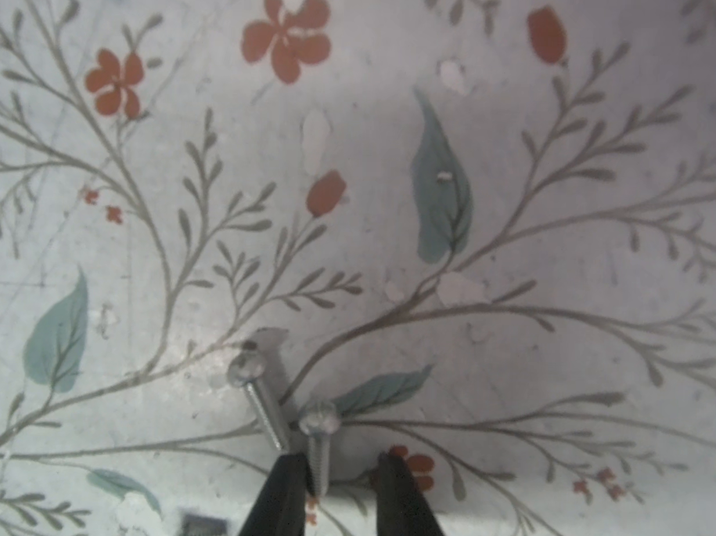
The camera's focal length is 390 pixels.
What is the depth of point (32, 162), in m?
0.085
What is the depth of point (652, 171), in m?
0.077
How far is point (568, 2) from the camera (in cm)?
7.1
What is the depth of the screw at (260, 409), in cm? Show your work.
Actual size ~ 2.3 cm
Edges: (240, 352), (273, 445)
Size in pixels = sqrt((273 - 240)**2 + (445 - 352)**2) = 99 px
Depth = focal length * actual size / size in pixels = 390 * 2.3 / 99 = 9.1 cm
